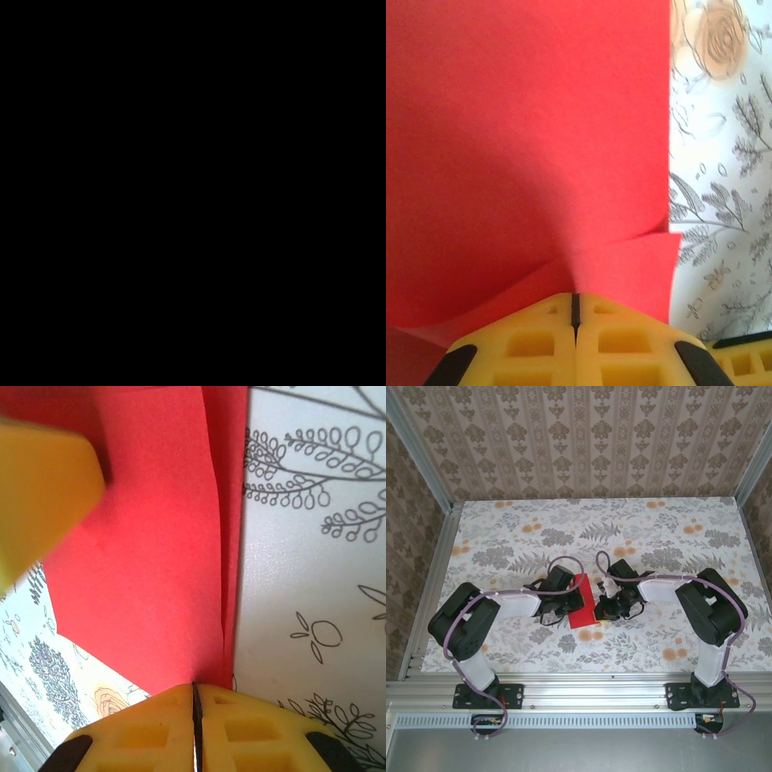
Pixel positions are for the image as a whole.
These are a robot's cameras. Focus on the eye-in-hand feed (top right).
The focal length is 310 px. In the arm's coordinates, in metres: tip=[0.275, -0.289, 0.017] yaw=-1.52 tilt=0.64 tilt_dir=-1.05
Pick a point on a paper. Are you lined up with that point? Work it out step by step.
Paper: pixel (487, 145)
Going straight down, the gripper lands at: (572, 305)
Offset right in the picture ≈ -0.024 m
Offset up in the picture ≈ 0.049 m
Picture right, in the arm's axes = (cos(yaw), sin(yaw)) = (cos(-1.52), sin(-1.52)) = (0.051, -0.999)
Picture up, in the arm's axes = (-sin(yaw), cos(yaw)) = (0.999, 0.051)
Move = offset right × picture right + offset up × picture up = -0.024 × (0.051, -0.999) + 0.049 × (0.999, 0.051) = (0.048, 0.026) m
New position = tip + move = (0.275, -0.289) + (0.048, 0.026) = (0.323, -0.263) m
Distance to move = √(0.048² + 0.026²) = 0.055 m
Lined up (within 0.02 m)? 0.055 ≥ 0.02, so no
